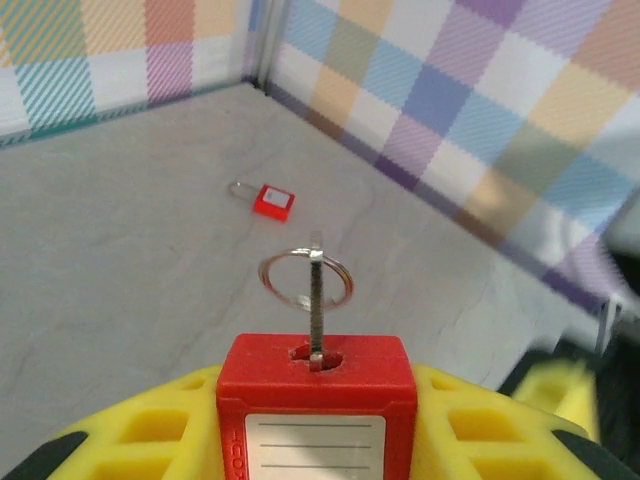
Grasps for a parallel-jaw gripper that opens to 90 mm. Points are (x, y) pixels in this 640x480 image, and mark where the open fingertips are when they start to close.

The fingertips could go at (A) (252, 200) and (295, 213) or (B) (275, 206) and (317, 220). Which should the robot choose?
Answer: A

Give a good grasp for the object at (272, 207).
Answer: [[250, 198], [297, 214]]

